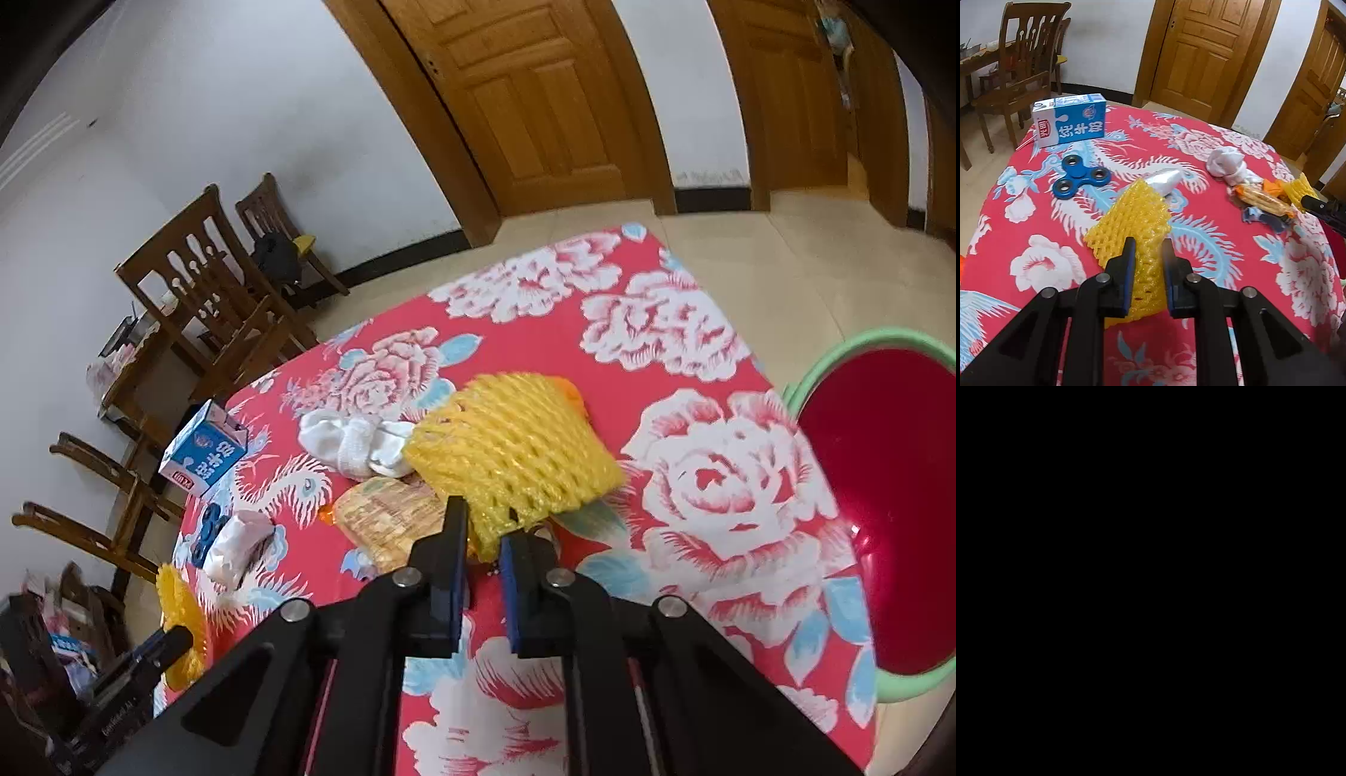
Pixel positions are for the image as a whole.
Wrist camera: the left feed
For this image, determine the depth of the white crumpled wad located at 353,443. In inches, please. 8.0
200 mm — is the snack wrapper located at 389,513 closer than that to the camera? yes
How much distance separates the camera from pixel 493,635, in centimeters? 14.1
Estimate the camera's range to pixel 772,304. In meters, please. 0.784
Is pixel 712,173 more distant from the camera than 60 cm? yes
